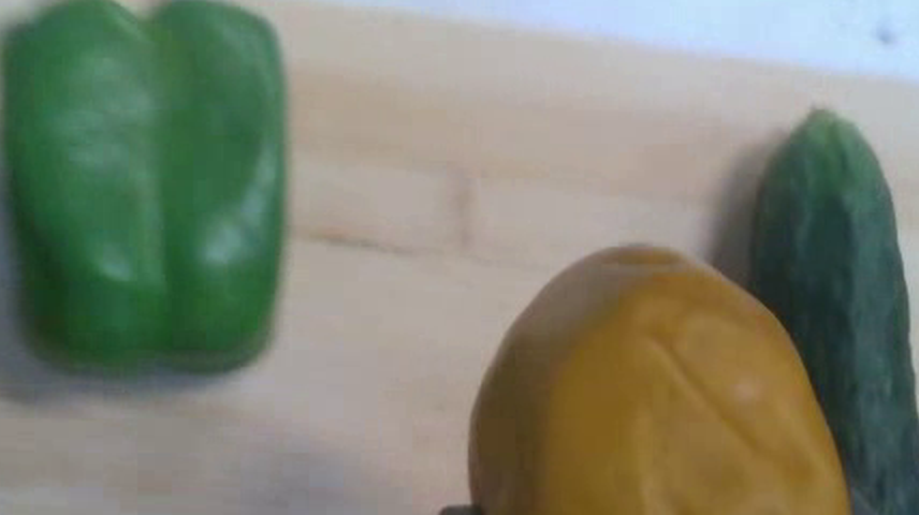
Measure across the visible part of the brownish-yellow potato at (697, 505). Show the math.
Real size ≈ 4.5 cm
Opposite edges: (482, 511), (849, 502)
Size in pixels = √((849 − 482)² + (511 − 502)²) = 367 px
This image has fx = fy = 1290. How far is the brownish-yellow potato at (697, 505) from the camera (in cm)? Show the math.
Depth = focal length × real size / size in pixels = 1290 × 4.5 / 367 = 15.8 cm
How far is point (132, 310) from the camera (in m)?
0.281
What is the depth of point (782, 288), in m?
0.327
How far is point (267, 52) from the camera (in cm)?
30.0
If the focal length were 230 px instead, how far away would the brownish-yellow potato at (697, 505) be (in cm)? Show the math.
Depth = focal length × real size / size in pixels = 230 × 4.5 / 367 = 2.8 cm
